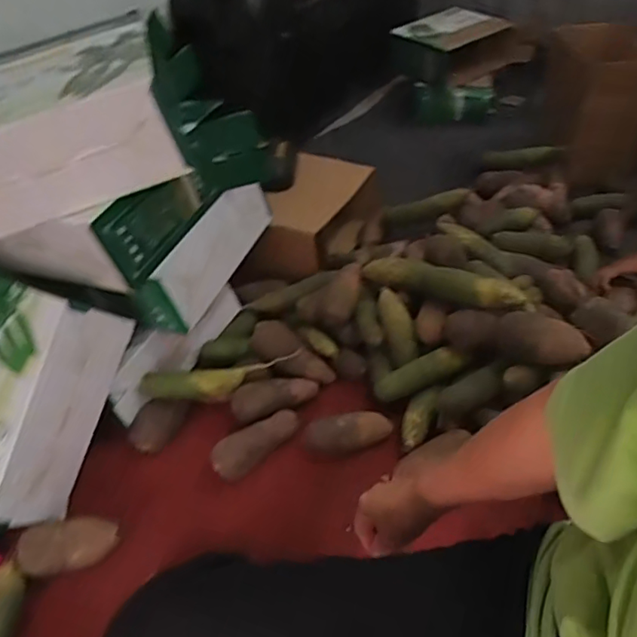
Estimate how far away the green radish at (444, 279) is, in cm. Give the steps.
Endpoints: (363, 267), (527, 302)
Real size: about 31.8 cm
Size in pixels = sqrt((527 - 363)^2 + (302 - 267)^2) = 168 px
Focal length: about 550 px
Distance from the camera = focal length * real size / size in pixels = 550 * 31.8 / 168 = 104.1 cm
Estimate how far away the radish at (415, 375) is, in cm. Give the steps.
Endpoints: (374, 395), (464, 354)
Real size: about 18.3 cm
Size in pixels = sqrt((464 - 374)^2 + (395 - 354)^2) = 99 px
Distance from the camera = focal length * real size / size in pixels = 550 * 18.3 / 99 = 101.7 cm
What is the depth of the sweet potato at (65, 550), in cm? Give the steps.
Endpoints: (12, 555), (119, 530)
Real size: about 16.9 cm
Size in pixels = sqrt((119 - 12)^2 + (555 - 530)^2) = 110 px
Distance from the camera = focal length * real size / size in pixels = 550 * 16.9 / 110 = 84.5 cm
